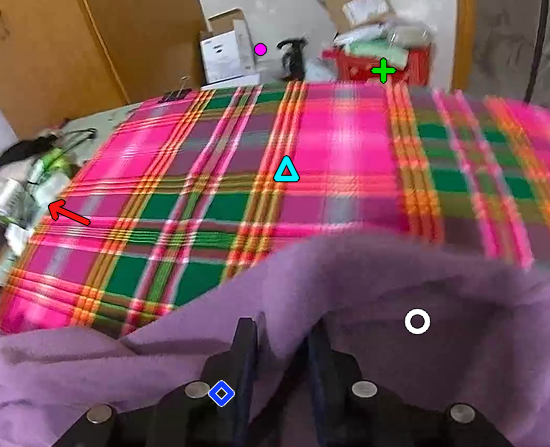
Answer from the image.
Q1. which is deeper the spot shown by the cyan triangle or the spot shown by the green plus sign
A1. From the camera's viewpoint, the farther of the spot shown by the cyan triangle and the spot shown by the green plus sign is the spot shown by the green plus sign.

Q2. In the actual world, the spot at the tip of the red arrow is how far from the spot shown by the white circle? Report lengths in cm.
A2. The spot shown by the white circle lies at a distance from the spot at the tip of the red arrow of about 43.1 cm.

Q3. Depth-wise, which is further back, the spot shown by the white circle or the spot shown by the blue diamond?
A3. As for the spot shown by the white circle and the spot shown by the blue diamond, the farther away is the spot shown by the white circle.

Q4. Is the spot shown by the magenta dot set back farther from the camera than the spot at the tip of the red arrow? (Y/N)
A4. Y

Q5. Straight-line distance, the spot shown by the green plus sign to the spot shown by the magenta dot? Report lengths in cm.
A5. Measured in 3D, the distance from the spot shown by the green plus sign to the spot shown by the magenta dot is 56.7 cm.

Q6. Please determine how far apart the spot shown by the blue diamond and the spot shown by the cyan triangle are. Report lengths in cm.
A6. distance from the spot shown by the blue diamond to the spot shown by the cyan triangle is roughly 24.7 cm

